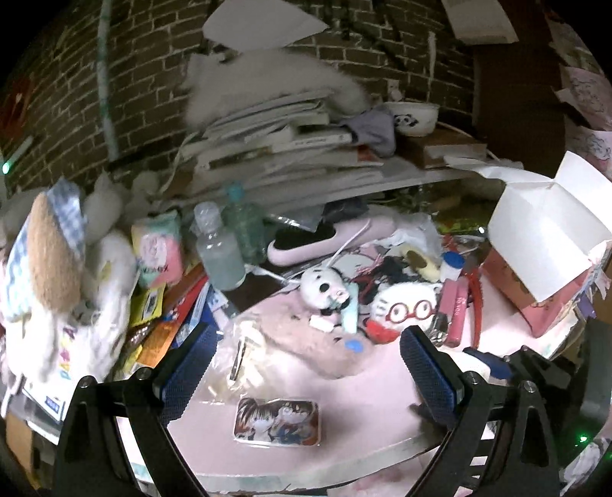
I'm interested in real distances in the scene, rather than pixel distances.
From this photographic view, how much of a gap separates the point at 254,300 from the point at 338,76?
0.46 metres

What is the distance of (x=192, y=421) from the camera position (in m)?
0.15

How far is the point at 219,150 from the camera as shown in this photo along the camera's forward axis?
0.34 metres

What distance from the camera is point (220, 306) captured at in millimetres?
260

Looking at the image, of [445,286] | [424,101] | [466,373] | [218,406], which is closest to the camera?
[466,373]

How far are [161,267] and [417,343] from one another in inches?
11.50

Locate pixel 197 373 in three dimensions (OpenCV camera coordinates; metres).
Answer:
(-0.046, 0.048, 0.084)

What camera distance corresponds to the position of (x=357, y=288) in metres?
0.27

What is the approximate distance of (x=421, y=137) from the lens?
346 millimetres

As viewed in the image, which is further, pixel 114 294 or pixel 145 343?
pixel 145 343

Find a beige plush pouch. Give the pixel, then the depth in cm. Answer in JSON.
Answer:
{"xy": [306, 344], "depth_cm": 19.1}

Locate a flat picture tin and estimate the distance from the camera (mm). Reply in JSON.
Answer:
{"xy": [277, 420], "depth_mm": 154}

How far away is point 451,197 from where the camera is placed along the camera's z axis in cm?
40.0

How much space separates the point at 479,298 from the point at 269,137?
365 mm

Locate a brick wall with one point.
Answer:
(69, 88)

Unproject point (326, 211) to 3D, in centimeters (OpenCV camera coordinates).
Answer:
(3.1, -7.6, 35.6)

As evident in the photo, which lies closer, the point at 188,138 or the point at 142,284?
the point at 142,284

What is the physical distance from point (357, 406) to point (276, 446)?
0.246ft

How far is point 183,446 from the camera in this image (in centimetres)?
13.3

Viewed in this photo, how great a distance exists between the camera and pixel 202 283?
0.900ft
